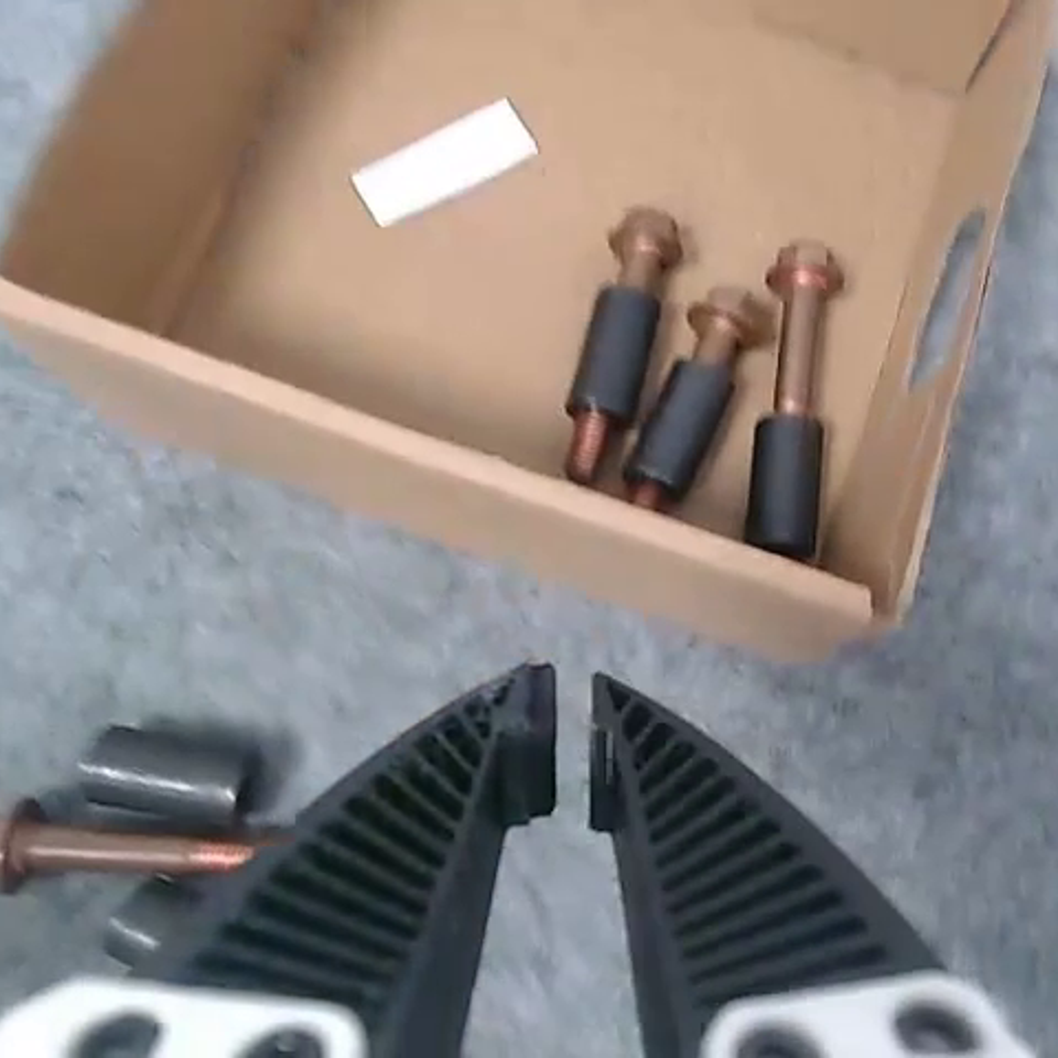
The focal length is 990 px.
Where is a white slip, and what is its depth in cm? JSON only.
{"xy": [444, 164], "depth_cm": 27.9}
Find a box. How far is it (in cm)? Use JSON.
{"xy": [417, 474], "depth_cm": 19.8}
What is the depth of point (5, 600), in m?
0.243
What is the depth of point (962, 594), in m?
0.260
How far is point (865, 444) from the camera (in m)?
0.258
